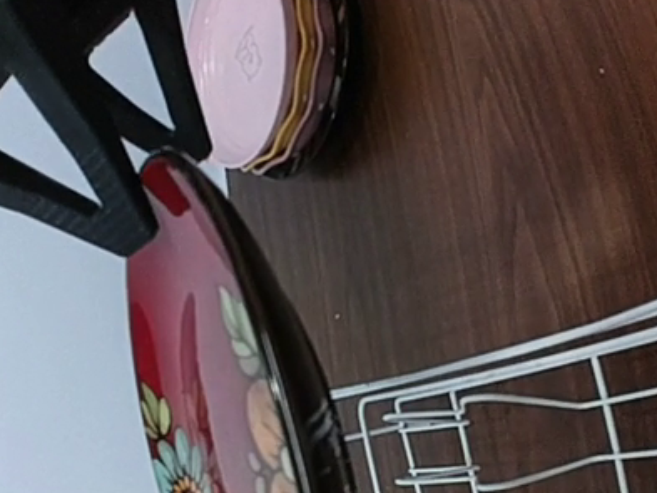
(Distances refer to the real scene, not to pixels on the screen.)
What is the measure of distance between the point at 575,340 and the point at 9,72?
0.28 metres

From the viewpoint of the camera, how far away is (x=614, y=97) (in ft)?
0.81

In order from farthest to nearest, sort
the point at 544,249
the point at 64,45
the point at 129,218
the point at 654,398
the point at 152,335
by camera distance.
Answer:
the point at 544,249 > the point at 654,398 > the point at 152,335 > the point at 129,218 > the point at 64,45

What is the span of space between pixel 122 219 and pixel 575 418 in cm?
25.0

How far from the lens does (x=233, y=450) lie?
5.77 inches

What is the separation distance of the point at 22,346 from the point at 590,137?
591 mm

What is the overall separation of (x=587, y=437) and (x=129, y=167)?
0.854 feet

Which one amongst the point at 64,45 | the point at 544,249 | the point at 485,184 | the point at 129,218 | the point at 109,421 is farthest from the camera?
the point at 109,421

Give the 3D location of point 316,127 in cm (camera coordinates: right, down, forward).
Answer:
(-0.9, -9.3, 43.7)

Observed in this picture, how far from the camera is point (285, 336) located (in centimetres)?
8.3

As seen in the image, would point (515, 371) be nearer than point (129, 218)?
No

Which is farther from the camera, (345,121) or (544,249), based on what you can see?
(345,121)

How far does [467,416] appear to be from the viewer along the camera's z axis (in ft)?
1.15

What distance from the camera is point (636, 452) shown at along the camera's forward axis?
24.0 centimetres

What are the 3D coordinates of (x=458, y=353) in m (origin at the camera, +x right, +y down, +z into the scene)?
(0.085, 0.069, 0.354)

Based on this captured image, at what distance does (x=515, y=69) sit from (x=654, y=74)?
89 millimetres

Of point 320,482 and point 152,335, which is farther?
point 152,335

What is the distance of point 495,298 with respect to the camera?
1.065 ft

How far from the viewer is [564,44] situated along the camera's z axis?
0.27m

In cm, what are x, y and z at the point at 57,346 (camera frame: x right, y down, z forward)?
(-31.0, 11.0, 58.5)

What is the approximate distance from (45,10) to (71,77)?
0.055 feet

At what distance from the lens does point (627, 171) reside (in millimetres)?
243

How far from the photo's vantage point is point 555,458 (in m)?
0.28
